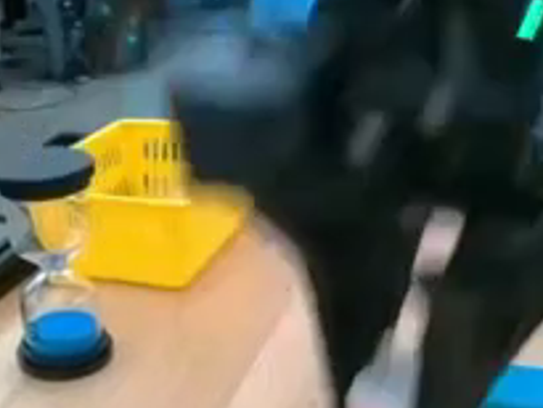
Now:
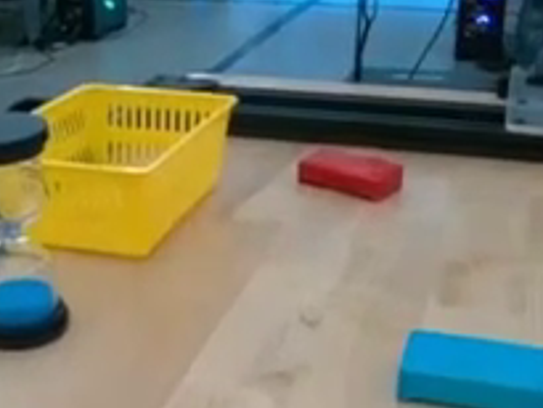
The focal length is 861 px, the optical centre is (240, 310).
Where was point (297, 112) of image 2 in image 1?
hidden
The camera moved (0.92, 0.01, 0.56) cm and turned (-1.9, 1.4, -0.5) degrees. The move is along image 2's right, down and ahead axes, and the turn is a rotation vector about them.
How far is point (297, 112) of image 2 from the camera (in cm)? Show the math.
Same point in image 1: hidden, so can't triangulate
Depth by eye ≈ 66.1 cm
